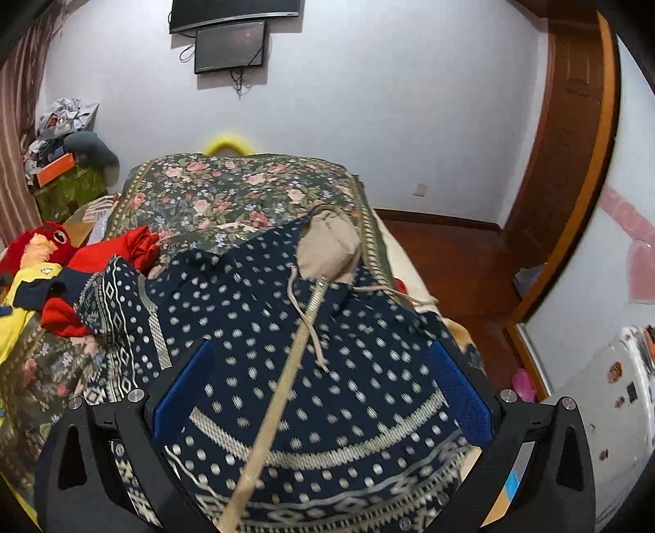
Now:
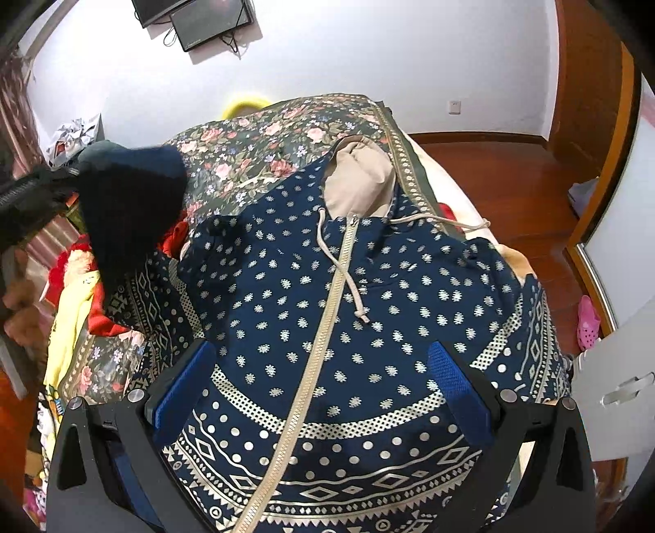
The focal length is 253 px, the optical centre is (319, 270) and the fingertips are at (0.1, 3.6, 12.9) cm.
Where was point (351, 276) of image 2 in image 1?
[315, 330]
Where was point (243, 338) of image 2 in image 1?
[212, 369]
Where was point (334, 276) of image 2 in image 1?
[299, 328]
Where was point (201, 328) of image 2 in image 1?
[167, 352]
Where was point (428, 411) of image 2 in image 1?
[380, 449]
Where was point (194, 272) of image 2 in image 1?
[166, 297]
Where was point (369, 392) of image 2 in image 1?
[327, 431]
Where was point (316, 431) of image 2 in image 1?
[281, 460]
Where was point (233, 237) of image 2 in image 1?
[210, 273]
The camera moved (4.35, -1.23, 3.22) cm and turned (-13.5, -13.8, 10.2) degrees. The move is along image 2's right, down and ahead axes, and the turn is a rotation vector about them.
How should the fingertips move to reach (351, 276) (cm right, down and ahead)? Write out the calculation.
Same point in image 1: (315, 330)
Lens distortion: small
Corrected for the turn = (315, 330) rotated by (13.5, 13.8, -10.2) degrees = (382, 264)
Shift in x = 382 - 351 = 31 px
Pixels from centre = 382 - 319 = 63 px
Depth = (focal length * move right - pixels from centre * move ahead) / shift = (253 * 4.35 - 63 * 3.22) / 31 = (1100.55 - 202.86) / 31 = 897.69 / 31 = 29.0 cm
Right of the camera = (x - centre x) * depth / focal length = (351 - 319) * 29.0 / 253 = 3.7 cm
Down from the camera = (y - centre y) * depth / focal length = (276 - 270) * 29.0 / 253 = 0.7 cm
Offset = (right, down, depth) - fingertips = (3.7, 0.7, 29.0) - (0.1, 3.6, 12.9) = (3.6, -2.9, 16.1) cm
Between the fingers? no
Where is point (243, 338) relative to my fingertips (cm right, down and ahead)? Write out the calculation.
Same point in image 1: (212, 369)
Lens distortion: too large to triangulate
Depth: about 26.0 cm
Right of the camera: about -8.3 cm
Down from the camera: about 7.4 cm
Offset = (right, down, depth) - fingertips = (-8.3, 7.4, 26.0) - (0.1, 3.6, 12.9) = (-8.4, 3.8, 13.1) cm
Between the fingers? no
